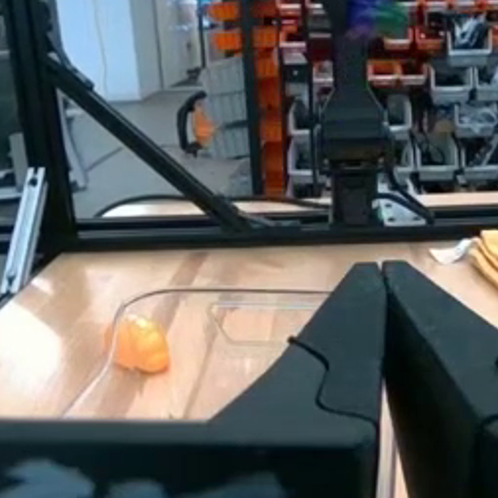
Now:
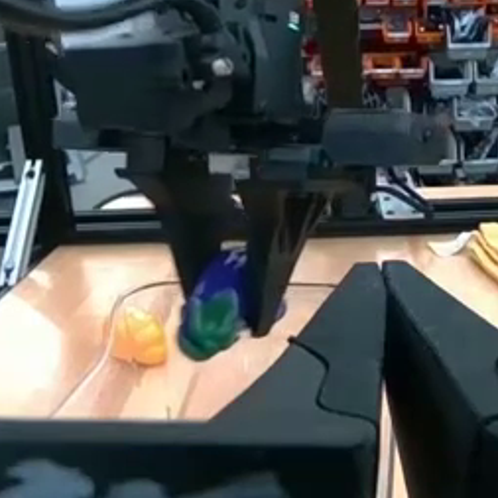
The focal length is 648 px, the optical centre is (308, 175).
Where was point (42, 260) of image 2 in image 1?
[44, 268]
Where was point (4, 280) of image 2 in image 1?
[7, 288]
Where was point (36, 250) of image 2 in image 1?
[38, 258]
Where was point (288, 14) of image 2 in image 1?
moved
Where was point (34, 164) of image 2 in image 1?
[36, 171]
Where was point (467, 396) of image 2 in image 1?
on the gripper
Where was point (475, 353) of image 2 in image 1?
on the gripper
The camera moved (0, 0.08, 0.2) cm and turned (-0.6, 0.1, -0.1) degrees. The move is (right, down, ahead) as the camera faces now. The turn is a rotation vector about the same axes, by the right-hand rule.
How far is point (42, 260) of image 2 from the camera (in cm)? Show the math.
Match in image 1: (44, 268)
Lens distortion: small
Corrected for the turn = (44, 268) rotated by (0.6, -0.1, 0.1) degrees = (43, 261)
Parallax in x = 43 - 42 = 1 px, too small to triangulate
Depth by eye: about 64.1 cm
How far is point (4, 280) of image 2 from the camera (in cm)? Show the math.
Match in image 1: (7, 288)
Lens distortion: small
Corrected for the turn = (7, 288) rotated by (0.6, -0.1, 0.1) degrees = (6, 281)
Parallax in x = 6 - 4 = 2 px, too small to triangulate
Depth by eye: about 59.0 cm
